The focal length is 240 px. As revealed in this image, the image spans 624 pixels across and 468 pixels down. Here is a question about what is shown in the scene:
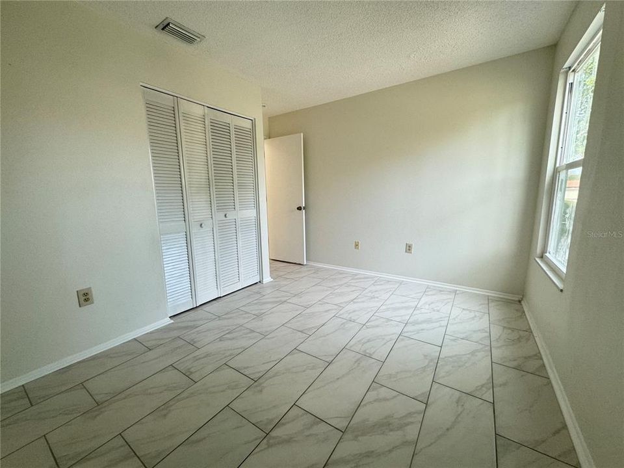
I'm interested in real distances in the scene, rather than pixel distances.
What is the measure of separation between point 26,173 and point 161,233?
854 millimetres

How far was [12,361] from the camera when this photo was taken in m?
1.46

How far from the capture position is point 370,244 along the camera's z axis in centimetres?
333

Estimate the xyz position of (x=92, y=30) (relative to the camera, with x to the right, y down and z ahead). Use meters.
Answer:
(-1.48, -1.38, 1.65)

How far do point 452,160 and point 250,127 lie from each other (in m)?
2.28

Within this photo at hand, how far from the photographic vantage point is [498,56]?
7.49 ft

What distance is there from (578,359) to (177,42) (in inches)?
130

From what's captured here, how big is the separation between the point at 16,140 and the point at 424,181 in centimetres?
333

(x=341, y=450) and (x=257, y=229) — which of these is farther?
(x=257, y=229)

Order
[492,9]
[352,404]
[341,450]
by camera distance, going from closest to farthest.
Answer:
1. [341,450]
2. [352,404]
3. [492,9]

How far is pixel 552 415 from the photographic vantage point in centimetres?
123

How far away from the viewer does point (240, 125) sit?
270cm

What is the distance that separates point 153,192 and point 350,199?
2305 mm

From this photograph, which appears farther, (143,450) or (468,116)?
(468,116)

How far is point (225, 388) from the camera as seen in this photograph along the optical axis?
4.75ft

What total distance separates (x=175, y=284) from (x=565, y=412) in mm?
2775

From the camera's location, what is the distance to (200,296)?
2.49 meters

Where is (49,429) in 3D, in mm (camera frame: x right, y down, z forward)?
(-1295, 967, 1207)

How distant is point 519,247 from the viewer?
245 cm

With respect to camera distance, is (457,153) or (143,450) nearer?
(143,450)

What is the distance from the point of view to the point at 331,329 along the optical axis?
6.70 ft

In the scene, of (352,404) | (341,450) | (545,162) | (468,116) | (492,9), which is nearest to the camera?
(341,450)

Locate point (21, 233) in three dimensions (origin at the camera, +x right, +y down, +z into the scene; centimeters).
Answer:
(-172, 0, 144)
